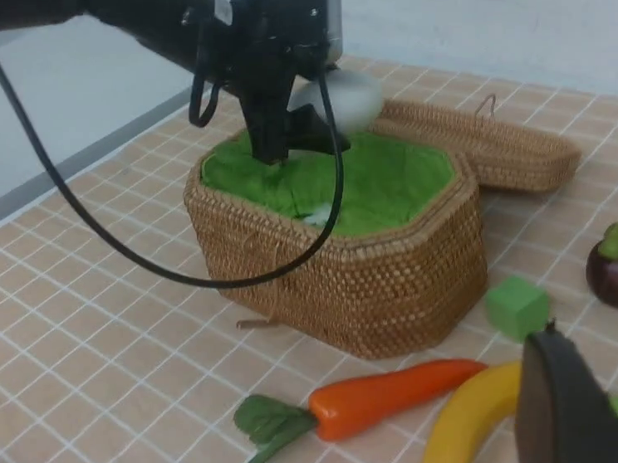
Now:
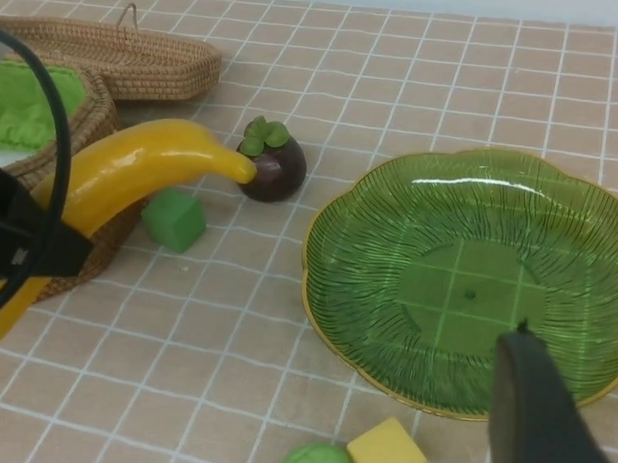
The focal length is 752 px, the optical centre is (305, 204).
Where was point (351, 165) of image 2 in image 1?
out of view
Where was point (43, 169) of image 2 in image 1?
[410, 239]
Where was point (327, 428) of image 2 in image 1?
out of view
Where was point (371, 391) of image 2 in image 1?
out of view
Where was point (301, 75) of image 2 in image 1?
out of view
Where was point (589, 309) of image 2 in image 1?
out of view
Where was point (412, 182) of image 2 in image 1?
out of view
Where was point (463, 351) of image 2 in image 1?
out of view
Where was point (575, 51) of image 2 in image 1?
out of view
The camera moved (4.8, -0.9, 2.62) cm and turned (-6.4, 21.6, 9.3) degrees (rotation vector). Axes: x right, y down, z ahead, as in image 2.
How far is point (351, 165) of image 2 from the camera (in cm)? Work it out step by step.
In image 1: out of view, so can't triangulate
Estimated depth: about 68.0 cm
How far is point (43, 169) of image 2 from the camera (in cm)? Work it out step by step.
In image 1: (410, 239)
Lens distortion: small
Corrected for the turn = (410, 239) rotated by (6.4, -21.6, -9.3) degrees = (121, 160)
Shift in x = 121 - 43 = 78 px
Pixels from centre = 121 - 305 = -184 px
Depth = (focal length * move right - pixels from centre * move ahead) / shift = (752 * 4.8 - (-184) * 2.62) / 78 = (3609.6 - (-482.08)) / 78 = 4091.68 / 78 = 52.5 cm
